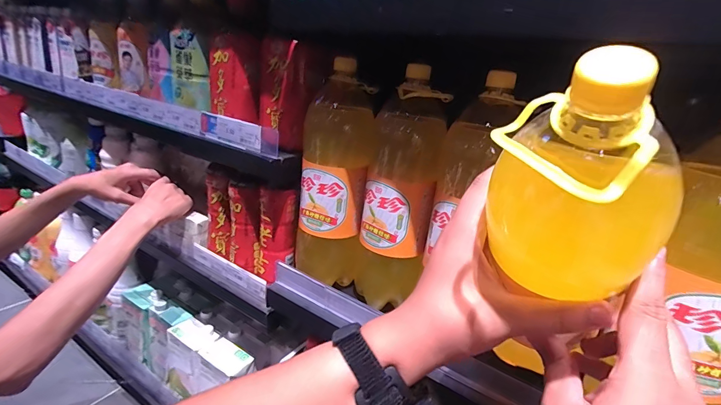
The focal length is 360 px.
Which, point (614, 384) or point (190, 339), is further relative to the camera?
point (190, 339)

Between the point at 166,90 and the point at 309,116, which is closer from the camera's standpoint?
the point at 309,116

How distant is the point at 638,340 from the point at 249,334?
0.740 metres

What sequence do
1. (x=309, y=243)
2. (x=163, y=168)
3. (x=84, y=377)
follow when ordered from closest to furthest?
(x=309, y=243) → (x=163, y=168) → (x=84, y=377)

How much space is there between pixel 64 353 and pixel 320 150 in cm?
111.8

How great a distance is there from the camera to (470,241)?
0.862ft

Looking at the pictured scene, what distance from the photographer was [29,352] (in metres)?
0.471

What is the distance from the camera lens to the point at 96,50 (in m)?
0.753

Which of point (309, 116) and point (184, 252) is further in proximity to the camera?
point (184, 252)

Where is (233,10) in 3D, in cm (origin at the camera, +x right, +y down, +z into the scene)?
(-19.1, -28.8, 54.1)

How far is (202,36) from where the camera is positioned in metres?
0.573

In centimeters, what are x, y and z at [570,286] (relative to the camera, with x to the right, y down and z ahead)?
(13.4, 5.3, 23.1)

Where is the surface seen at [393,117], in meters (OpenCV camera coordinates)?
(0.041, -0.106, 0.452)

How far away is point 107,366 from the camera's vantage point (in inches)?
40.32

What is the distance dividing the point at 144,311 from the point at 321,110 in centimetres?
69.5

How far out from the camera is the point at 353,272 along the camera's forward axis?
22.03 inches

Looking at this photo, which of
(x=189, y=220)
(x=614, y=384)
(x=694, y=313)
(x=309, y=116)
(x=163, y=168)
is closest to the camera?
(x=614, y=384)

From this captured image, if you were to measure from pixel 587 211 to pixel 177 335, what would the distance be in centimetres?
82.0

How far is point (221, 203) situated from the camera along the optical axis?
64.2 centimetres

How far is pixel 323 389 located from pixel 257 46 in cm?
47.7

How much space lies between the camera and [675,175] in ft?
0.612

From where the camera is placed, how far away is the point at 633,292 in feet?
0.748

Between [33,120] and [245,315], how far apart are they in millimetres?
981
